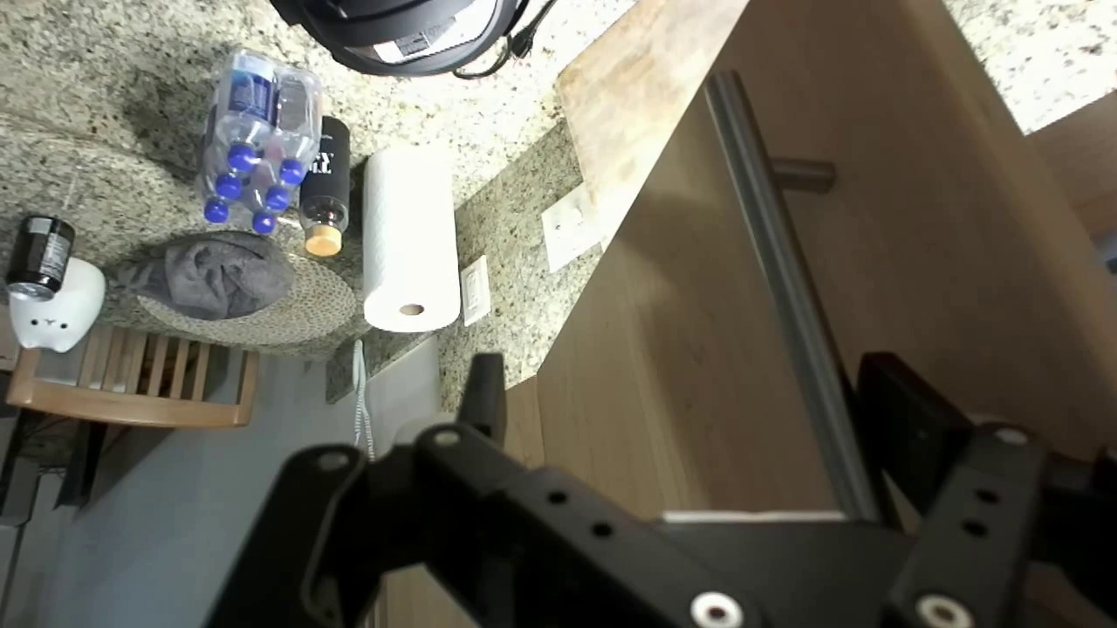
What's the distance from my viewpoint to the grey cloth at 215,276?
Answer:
106.9 cm
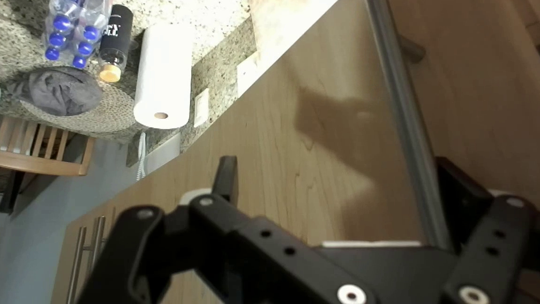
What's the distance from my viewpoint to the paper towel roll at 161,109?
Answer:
97.5 cm
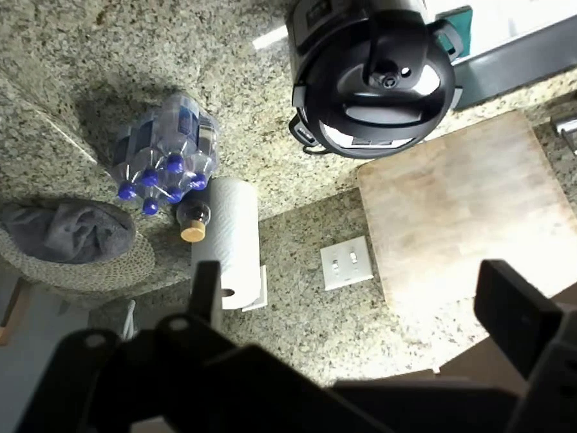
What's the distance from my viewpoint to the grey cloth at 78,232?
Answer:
104.2 cm
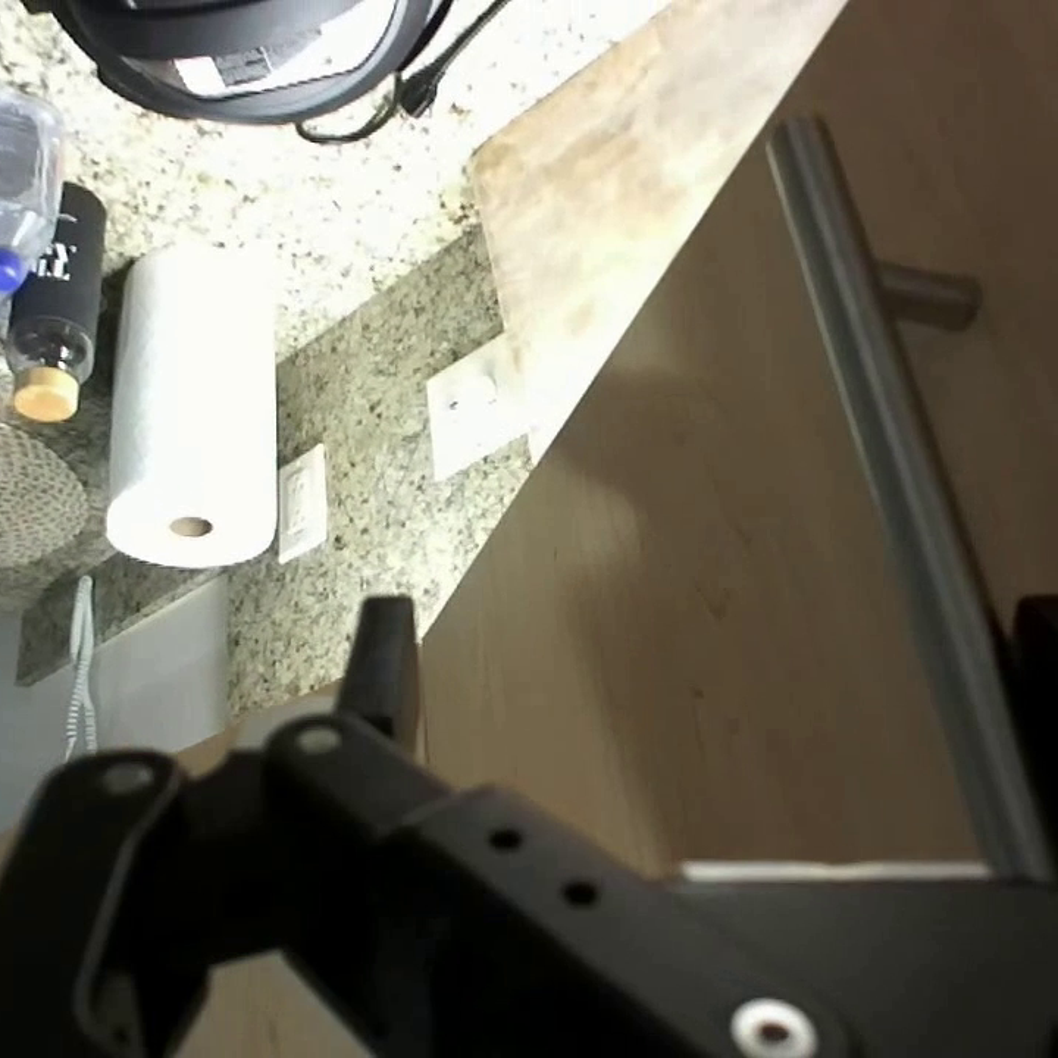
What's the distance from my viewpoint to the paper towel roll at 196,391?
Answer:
101.4 cm
